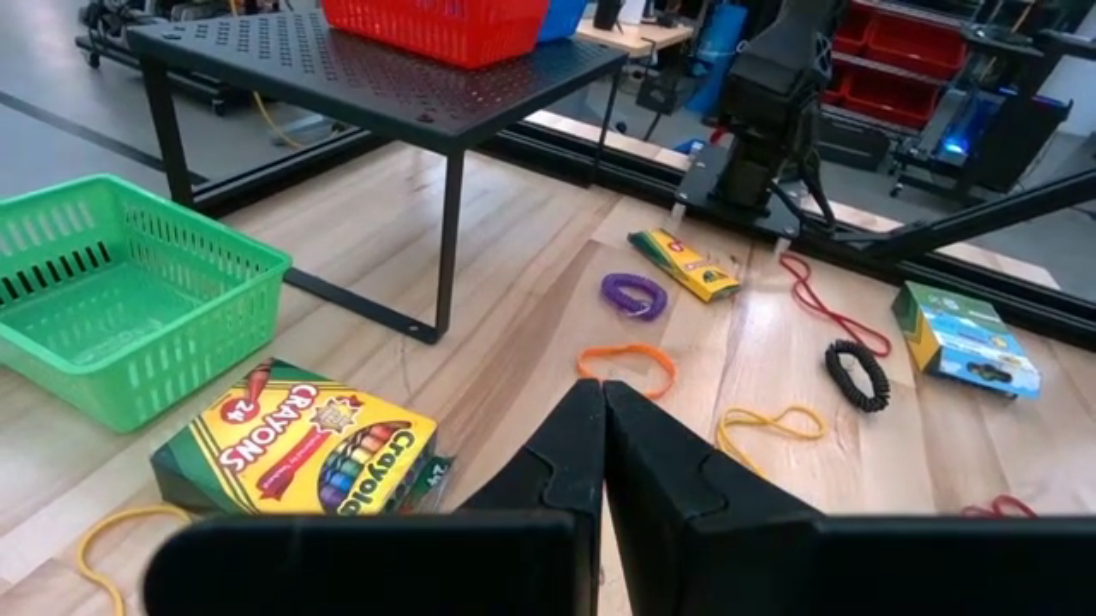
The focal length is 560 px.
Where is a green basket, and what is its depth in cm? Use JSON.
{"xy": [139, 288], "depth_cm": 33.9}
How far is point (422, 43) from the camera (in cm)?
36.3
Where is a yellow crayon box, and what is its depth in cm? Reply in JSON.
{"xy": [694, 271], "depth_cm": 46.0}
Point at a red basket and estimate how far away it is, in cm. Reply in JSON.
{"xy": [918, 45], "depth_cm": 325.7}
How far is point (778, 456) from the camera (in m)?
0.325
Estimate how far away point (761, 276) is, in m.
0.499
